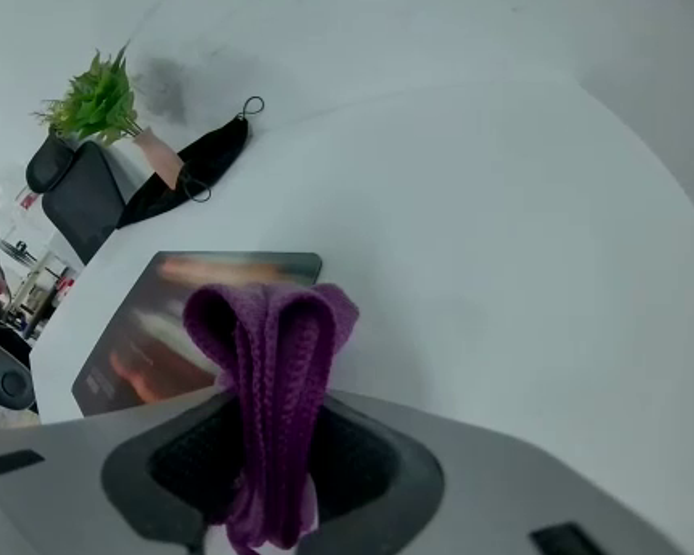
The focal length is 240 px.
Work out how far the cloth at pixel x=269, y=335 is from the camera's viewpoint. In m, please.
0.084 m
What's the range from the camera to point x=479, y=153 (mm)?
201 mm
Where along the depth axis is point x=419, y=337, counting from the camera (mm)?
131 mm
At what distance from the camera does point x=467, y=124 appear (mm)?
232 mm
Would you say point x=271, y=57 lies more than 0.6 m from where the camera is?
nope
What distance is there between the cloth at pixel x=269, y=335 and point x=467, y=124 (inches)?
11.2 in
